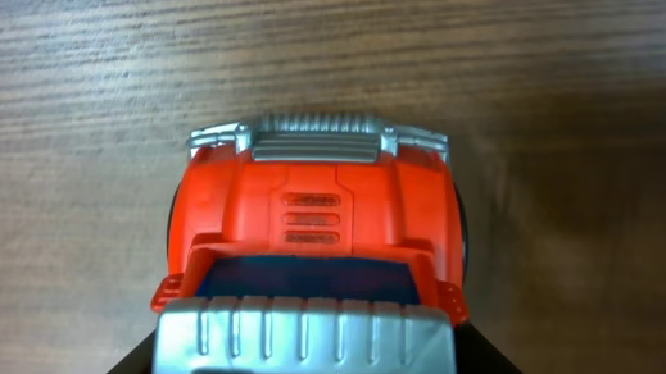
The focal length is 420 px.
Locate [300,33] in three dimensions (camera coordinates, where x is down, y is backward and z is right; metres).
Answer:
(-0.039, -0.106, -0.008)

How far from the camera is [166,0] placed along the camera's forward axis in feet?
0.342

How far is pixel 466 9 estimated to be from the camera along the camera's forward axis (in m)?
0.105

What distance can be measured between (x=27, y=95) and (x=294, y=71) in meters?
0.073

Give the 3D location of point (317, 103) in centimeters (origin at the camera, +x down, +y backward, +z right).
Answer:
(-2.2, -11.1, -0.4)

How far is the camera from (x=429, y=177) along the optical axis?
0.263ft

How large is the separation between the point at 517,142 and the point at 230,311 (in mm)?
89

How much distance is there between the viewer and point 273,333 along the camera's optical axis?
6.0 centimetres

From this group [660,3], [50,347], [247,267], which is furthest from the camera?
[50,347]

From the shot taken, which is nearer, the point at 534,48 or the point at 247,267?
the point at 247,267

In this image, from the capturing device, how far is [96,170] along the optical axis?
0.115 m

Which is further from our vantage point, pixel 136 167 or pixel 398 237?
pixel 136 167

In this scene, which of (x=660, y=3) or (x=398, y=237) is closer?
(x=398, y=237)

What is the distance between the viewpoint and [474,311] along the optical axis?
0.413 ft

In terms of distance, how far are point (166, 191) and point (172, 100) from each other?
2.6 centimetres

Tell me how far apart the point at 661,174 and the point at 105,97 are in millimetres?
153

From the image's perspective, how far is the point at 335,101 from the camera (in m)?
0.111

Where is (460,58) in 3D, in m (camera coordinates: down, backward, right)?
(-0.033, -0.108, 0.033)

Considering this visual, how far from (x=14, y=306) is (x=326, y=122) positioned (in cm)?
11.6

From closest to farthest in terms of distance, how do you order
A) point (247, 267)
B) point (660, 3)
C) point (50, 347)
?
point (247, 267) < point (660, 3) < point (50, 347)

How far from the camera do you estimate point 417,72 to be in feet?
0.357

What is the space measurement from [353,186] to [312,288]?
2.0 cm

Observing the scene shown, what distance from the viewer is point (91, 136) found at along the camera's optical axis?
11.2 cm
